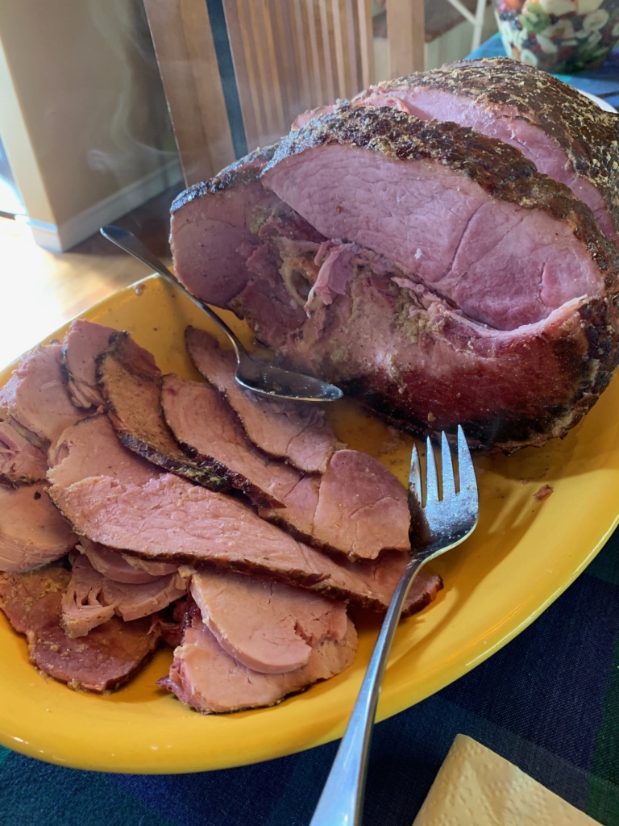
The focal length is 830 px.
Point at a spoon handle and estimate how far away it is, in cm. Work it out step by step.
Position in the image: (165, 273)
Opposite edges: (109, 224), (243, 346)
Span in pixels = √((243 − 109)² + (346 − 224)²) = 181 px
Physical span ≈ 10.9 cm
Depth = focal length × physical span ÷ span in pixels = 830 × 10.9 ÷ 181 = 50.0 cm
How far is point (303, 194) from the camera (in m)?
0.40
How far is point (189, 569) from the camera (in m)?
0.34
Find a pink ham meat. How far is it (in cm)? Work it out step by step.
Position in the image: (226, 538)
Opposite edges: (50, 491), (434, 597)
Span in pixels = √((434 − 50)² + (597 − 491)²) = 398 px
Physical span ≈ 16.7 cm
Depth = focal length × physical span ÷ span in pixels = 830 × 16.7 ÷ 398 = 34.8 cm
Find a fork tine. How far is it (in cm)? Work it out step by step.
Position in the image: (467, 471)
Opposite edges: (459, 424), (472, 506)
Span in pixels = √((472 − 459)² + (506 − 424)²) = 83 px
Physical span ≈ 3.6 cm
Depth = focal length × physical span ÷ span in pixels = 830 × 3.6 ÷ 83 = 36.0 cm
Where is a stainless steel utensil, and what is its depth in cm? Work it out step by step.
Position in the image: (245, 362)
Opposite edges: (103, 227), (334, 400)
Span in pixels = √((334 − 103)² + (400 − 227)²) = 289 px
Physical span ≈ 15.7 cm
Depth = focal length × physical span ÷ span in pixels = 830 × 15.7 ÷ 289 = 45.1 cm
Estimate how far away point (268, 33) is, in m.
0.65
